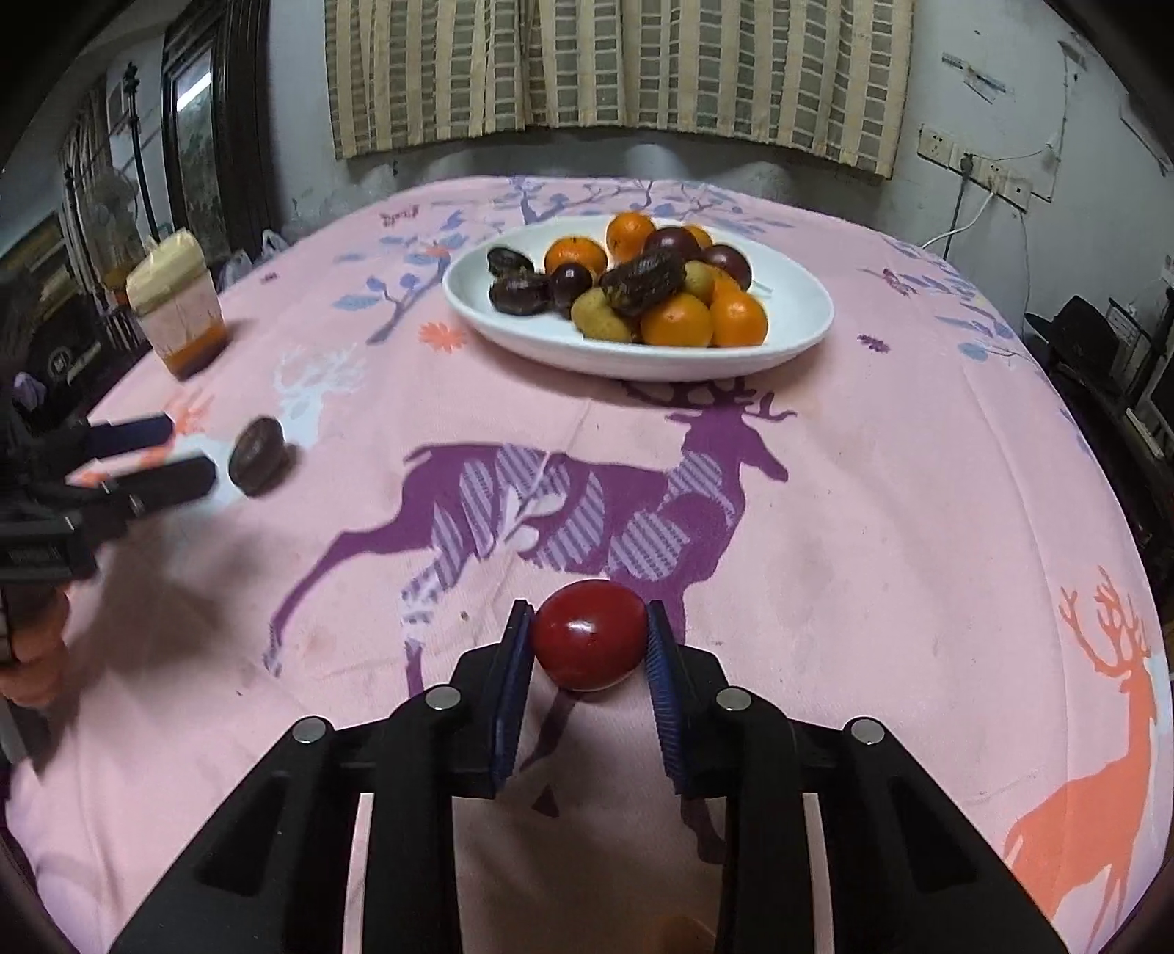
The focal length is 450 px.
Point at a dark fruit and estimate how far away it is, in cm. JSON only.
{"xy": [256, 455], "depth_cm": 17.3}
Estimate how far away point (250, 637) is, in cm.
13.4
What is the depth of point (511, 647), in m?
0.097
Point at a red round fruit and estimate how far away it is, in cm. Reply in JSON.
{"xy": [589, 643], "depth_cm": 10.9}
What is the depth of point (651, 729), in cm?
12.0
